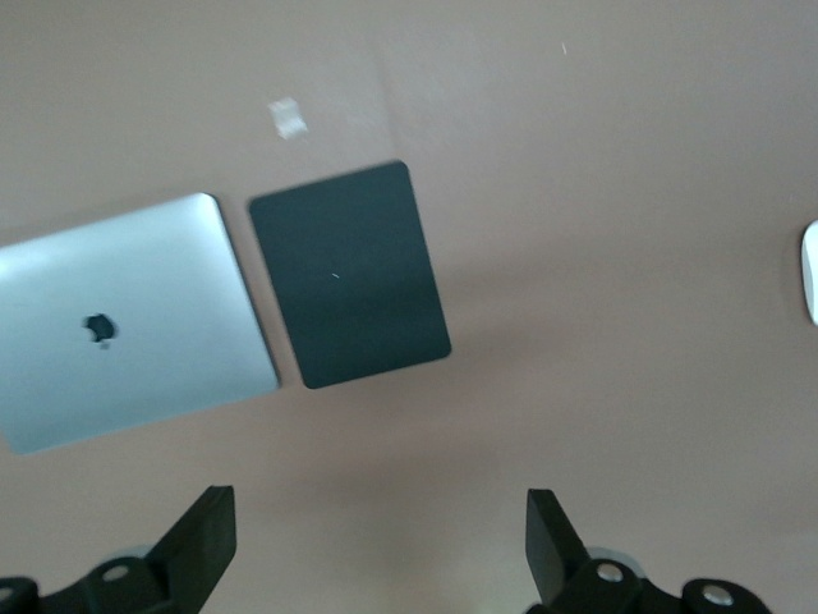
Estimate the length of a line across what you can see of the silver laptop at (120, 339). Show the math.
Actual size ≈ 21.1 cm
Endpoints: (89, 225), (144, 422)
Size in pixels = √((144 − 89)² + (422 − 225)²) = 205 px
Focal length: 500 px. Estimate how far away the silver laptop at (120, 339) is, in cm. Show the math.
Depth = focal length × actual size ÷ size in pixels = 500 × 21.1 ÷ 205 = 51.5 cm
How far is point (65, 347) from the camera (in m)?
0.51
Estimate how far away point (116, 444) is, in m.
0.55
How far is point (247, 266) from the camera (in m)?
0.50
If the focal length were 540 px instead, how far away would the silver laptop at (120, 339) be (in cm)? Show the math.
Depth = focal length × actual size ÷ size in pixels = 540 × 21.1 ÷ 205 = 55.6 cm
